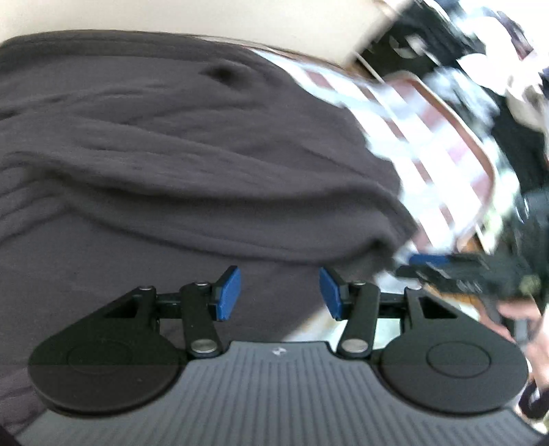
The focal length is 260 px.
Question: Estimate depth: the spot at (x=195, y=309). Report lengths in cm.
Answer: From the lens, the spot at (x=195, y=309) is about 8.1 centimeters away.

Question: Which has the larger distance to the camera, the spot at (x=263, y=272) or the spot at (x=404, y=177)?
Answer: Out of the spot at (x=263, y=272) and the spot at (x=404, y=177), the one further from the camera is the spot at (x=404, y=177).

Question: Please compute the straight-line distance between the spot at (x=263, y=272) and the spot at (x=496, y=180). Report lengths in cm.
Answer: The segment joining the spot at (x=263, y=272) and the spot at (x=496, y=180) has a length of 68.7 centimeters.

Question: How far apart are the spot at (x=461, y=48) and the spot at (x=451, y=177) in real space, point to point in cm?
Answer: Measured point to point, the spot at (x=461, y=48) and the spot at (x=451, y=177) are 39.1 centimeters apart.

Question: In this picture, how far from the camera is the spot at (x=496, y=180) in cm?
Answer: The estimated depth of the spot at (x=496, y=180) from the camera is 50.0 centimeters.

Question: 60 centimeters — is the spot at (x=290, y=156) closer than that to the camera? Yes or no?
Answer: Yes.

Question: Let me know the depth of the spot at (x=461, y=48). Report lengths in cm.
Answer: The range from the camera to the spot at (x=461, y=48) is 44.8 centimeters.

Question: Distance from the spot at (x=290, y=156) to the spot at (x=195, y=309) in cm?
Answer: The segment joining the spot at (x=195, y=309) and the spot at (x=290, y=156) has a length of 23.9 centimeters.

